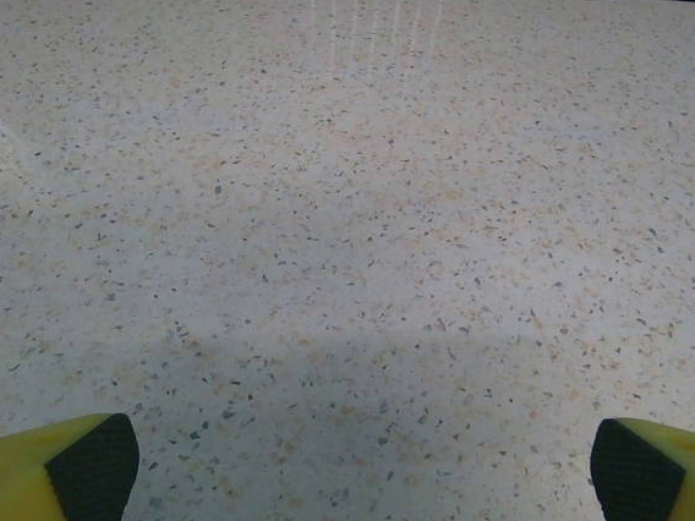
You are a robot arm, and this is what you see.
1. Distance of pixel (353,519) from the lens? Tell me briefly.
The estimated depth of pixel (353,519) from the camera is 144 millimetres.
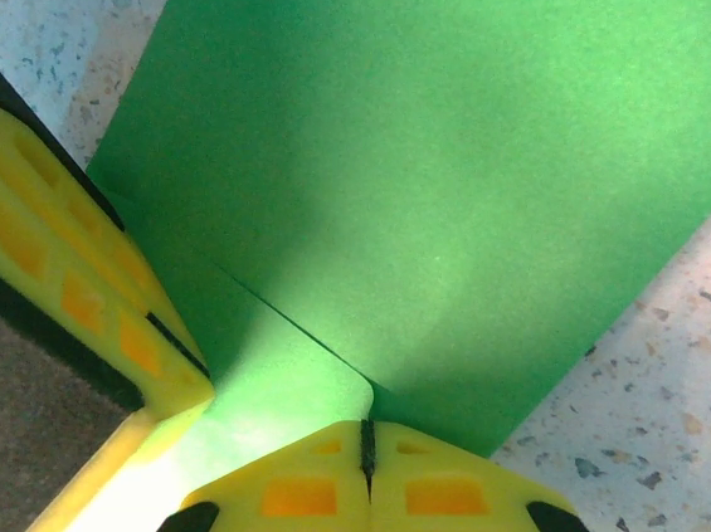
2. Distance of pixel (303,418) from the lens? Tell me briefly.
The estimated depth of pixel (303,418) from the camera is 99 millimetres.
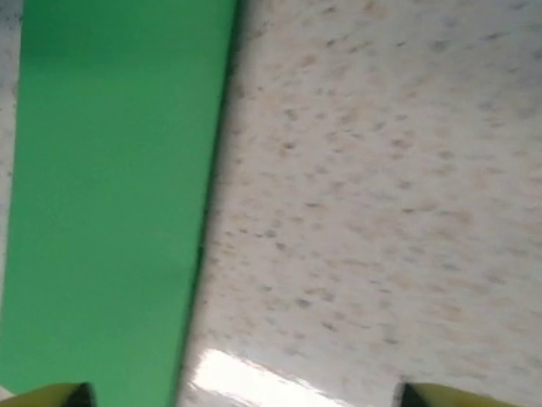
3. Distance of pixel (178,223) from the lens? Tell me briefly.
The estimated depth of pixel (178,223) from the camera is 218 millimetres.
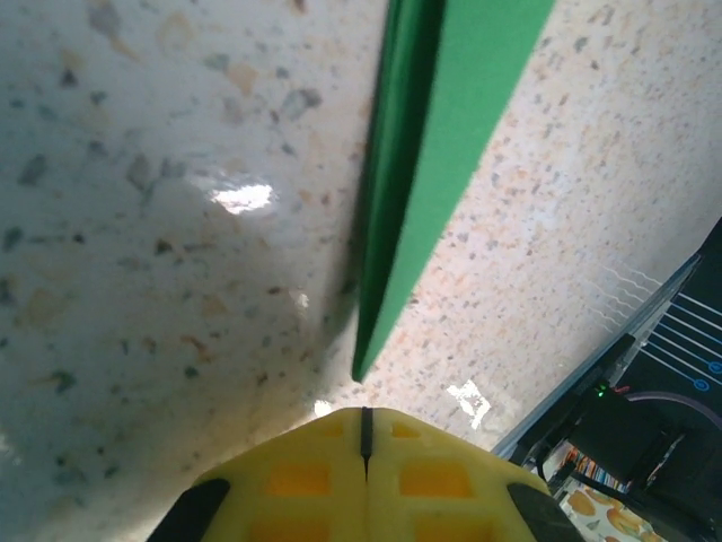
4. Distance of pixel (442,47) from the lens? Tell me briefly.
The estimated depth of pixel (442,47) from the camera is 60 millimetres.
